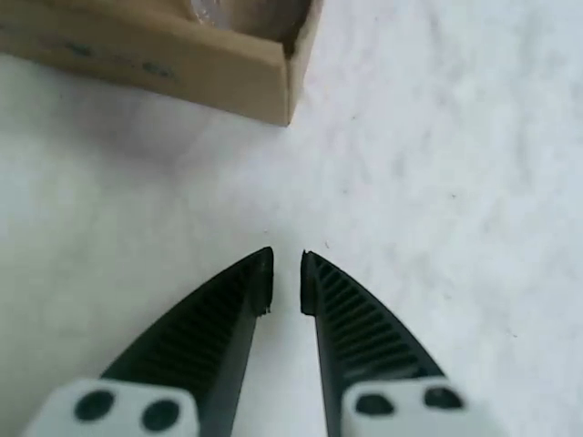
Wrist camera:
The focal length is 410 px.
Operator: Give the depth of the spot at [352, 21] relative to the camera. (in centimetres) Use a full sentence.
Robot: The estimated depth of the spot at [352, 21] from the camera is 17.5 cm.
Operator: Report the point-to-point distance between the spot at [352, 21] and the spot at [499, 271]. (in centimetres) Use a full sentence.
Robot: From the spot at [352, 21] to the spot at [499, 271] it is 12.0 cm.
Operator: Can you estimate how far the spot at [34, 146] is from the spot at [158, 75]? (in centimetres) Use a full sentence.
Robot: Taking depth into account, the spot at [158, 75] and the spot at [34, 146] are 6.6 cm apart.
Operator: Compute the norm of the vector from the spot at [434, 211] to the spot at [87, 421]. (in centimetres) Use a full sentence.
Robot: The actual distance between the spot at [434, 211] and the spot at [87, 421] is close to 13.8 cm.
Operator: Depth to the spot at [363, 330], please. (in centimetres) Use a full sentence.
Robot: Relative to the camera, the spot at [363, 330] sits at a depth of 10.0 cm.
